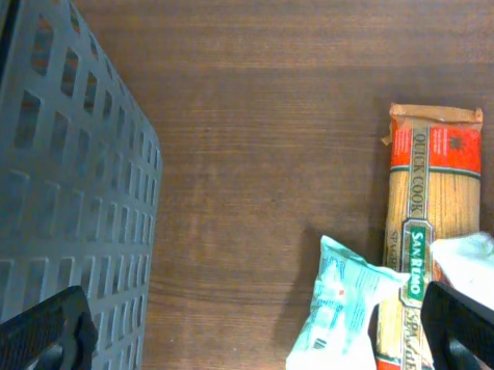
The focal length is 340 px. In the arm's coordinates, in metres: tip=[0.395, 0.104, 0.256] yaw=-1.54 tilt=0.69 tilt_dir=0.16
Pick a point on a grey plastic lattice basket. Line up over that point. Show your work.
Grey plastic lattice basket: pixel (59, 222)
Where the gripper would land: (283, 274)
Offset right in the image ≈ -0.108 m
Offset up in the image ≈ 0.030 m
Image right, in the arm's axes = (cos(yaw), sin(yaw)) = (cos(-1.54), sin(-1.54)) = (0.031, -1.000)
Image up, in the arm's axes = (-sin(yaw), cos(yaw)) = (1.000, 0.031)
Move = offset right * image right + offset up * image up = -0.108 * (0.031, -1.000) + 0.030 * (1.000, 0.031) = (0.027, 0.109) m
New position = tip + move = (0.395, 0.104) + (0.027, 0.109) = (0.422, 0.213) m
Length of the move = sqrt(0.027^2 + 0.109^2) = 0.112 m
Already lined up (within 0.02 m)? 0.112 >= 0.02, so no
